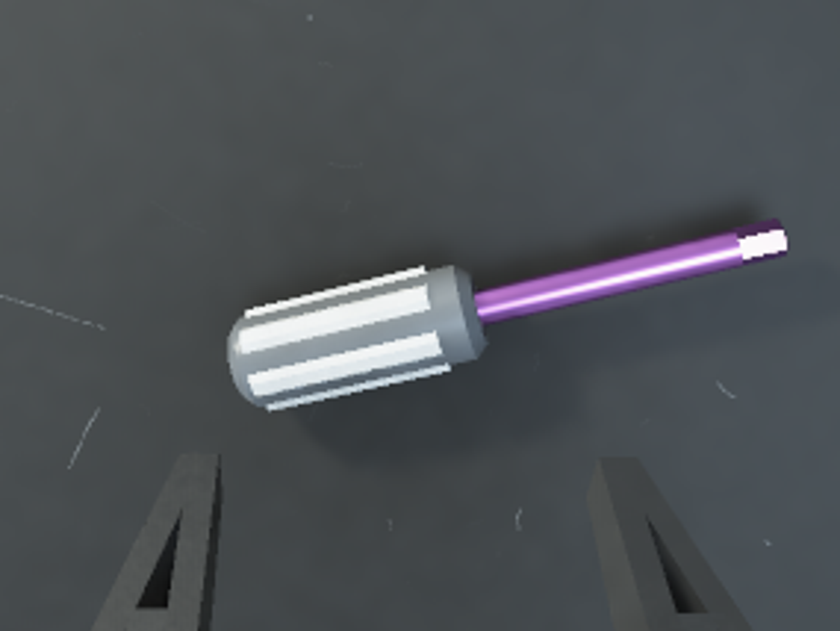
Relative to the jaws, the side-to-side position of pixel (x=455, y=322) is 20 mm right.
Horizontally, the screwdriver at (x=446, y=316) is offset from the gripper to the right.
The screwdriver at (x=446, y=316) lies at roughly 228 mm from the camera.
